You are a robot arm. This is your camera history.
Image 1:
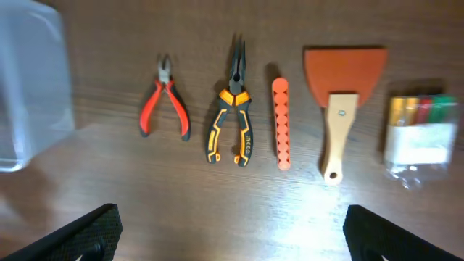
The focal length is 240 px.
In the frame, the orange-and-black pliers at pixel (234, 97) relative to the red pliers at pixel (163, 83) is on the right.
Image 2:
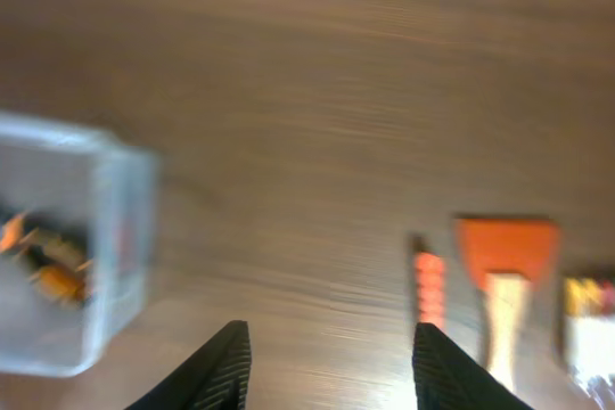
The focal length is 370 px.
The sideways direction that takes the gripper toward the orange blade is right.
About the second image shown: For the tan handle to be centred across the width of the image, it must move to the left.
